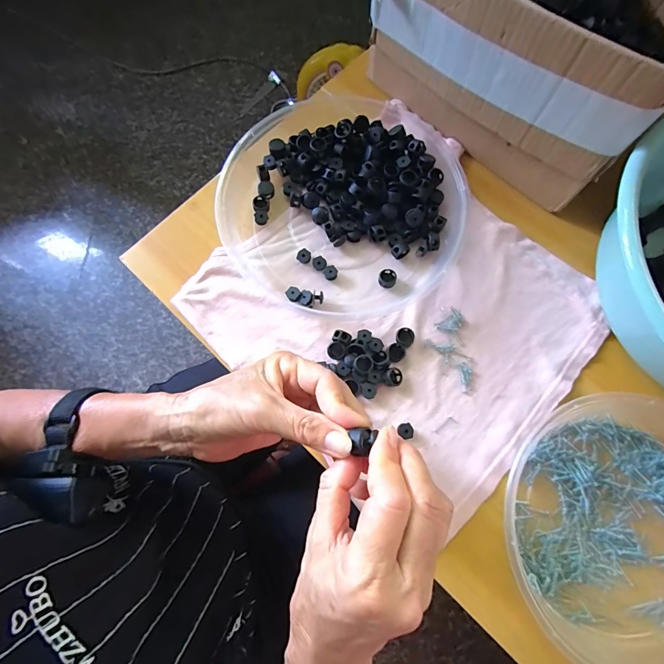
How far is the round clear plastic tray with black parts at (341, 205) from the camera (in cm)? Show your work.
Edges: (214, 202), (468, 202)
Physical size ~ 25.1 cm
Size in the image = 468 - 214 = 254 px
Focal length ~ 360 px
Distance = focal length * physical size / size in the image = 360 * 25.1 / 254 = 35.6 cm
